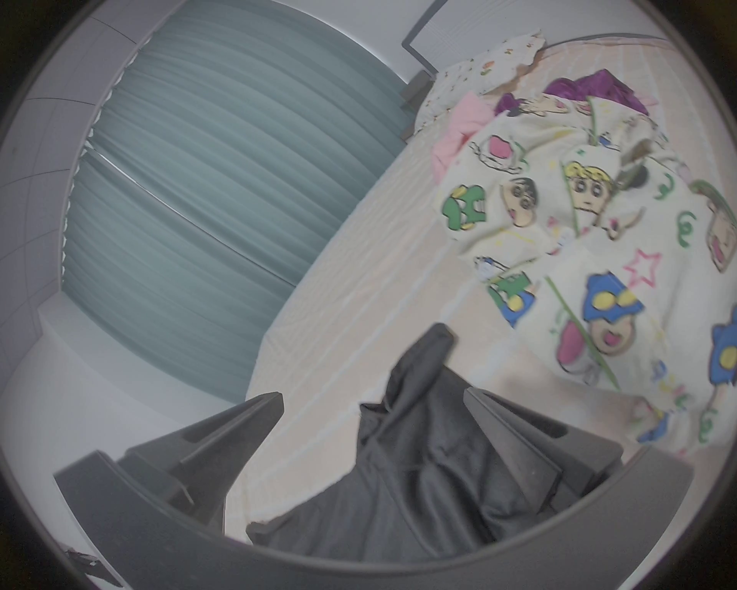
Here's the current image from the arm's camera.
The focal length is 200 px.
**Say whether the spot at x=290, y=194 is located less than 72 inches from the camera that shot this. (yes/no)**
Yes.

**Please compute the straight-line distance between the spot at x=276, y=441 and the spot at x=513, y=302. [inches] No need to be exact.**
20 inches.

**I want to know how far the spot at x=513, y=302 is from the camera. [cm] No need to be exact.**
13 centimetres.

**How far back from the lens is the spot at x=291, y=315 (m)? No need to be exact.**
0.84 metres.

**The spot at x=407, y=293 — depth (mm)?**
284 millimetres.

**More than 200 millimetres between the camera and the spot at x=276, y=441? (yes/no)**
Yes.

